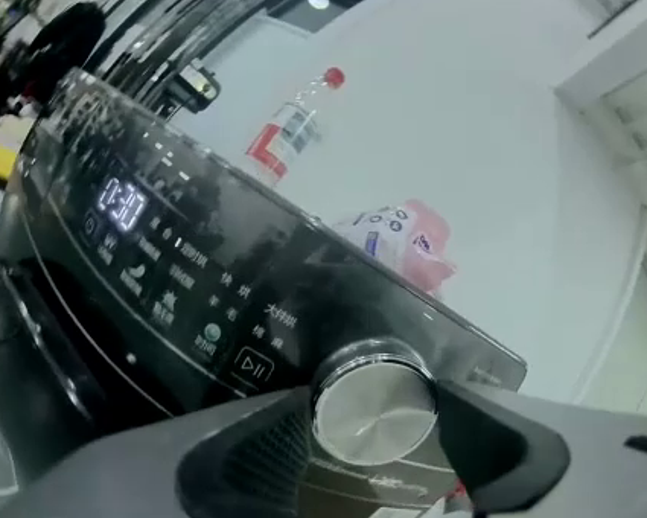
Between the dial at (373, 410) and the surface at (226, 105), what's the distance? Give it in cm. -> about 124.2 cm
At what distance from the camera does the surface at (399, 424) appear? Give it in cm. -> about 8.9 cm
Distance of the dial at (373, 410) from camera < 4 cm? Yes or no? -> no
Camera distance of the surface at (420, 320)? Give it in cm. -> about 10.8 cm
Tell me the distance from the camera to the surface at (271, 297). Give it in cm. -> about 10.9 cm
